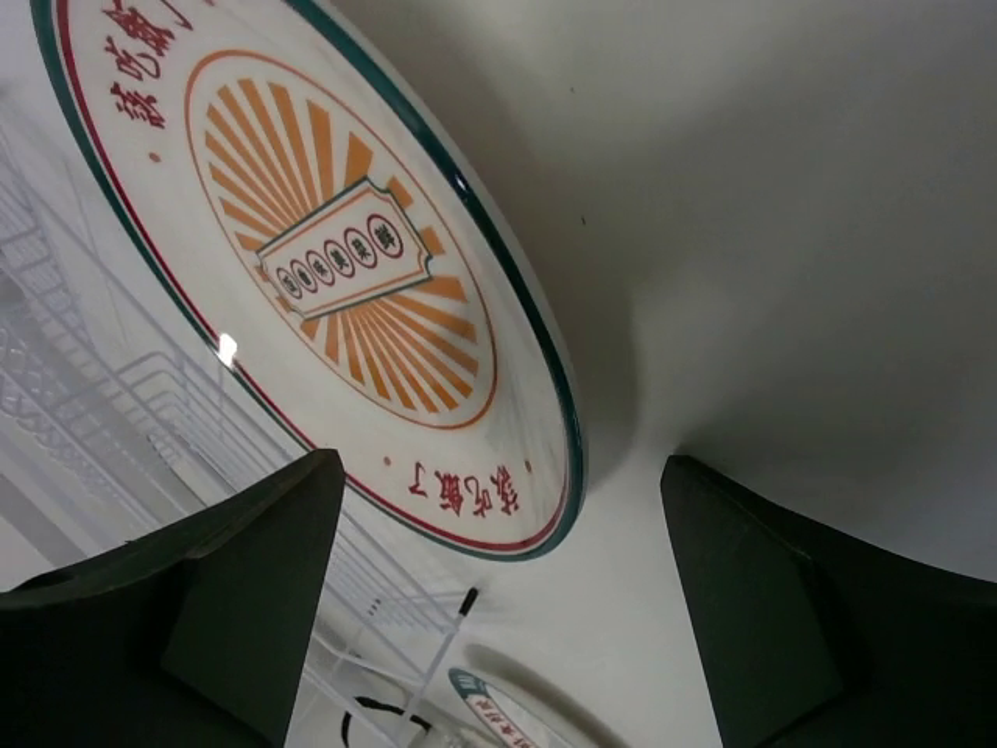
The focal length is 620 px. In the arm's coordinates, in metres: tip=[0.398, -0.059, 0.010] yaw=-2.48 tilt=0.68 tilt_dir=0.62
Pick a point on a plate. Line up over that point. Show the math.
Plate: at (327, 265)
Where the gripper would land: (537, 429)
Gap right in the picture ≈ -0.083 m
Gap up in the picture ≈ 0.011 m
Picture right, in the arm's axes = (cos(yaw), sin(yaw)) = (cos(-2.48), sin(-2.48)) = (-0.789, -0.614)
Picture up, in the arm's axes = (-sin(yaw), cos(yaw)) = (0.614, -0.789)
Move = gap right × picture right + gap up × picture up = -0.083 × (-0.789, -0.614) + 0.011 × (0.614, -0.789) = (0.072, 0.042) m
Goal = tip + move = (0.398, -0.059) + (0.072, 0.042) = (0.470, -0.017) m
Distance to move = √(0.072² + 0.042²) = 0.083 m
Lined up to begin with (within 0.02 m)? 0.083 ≥ 0.02, so no
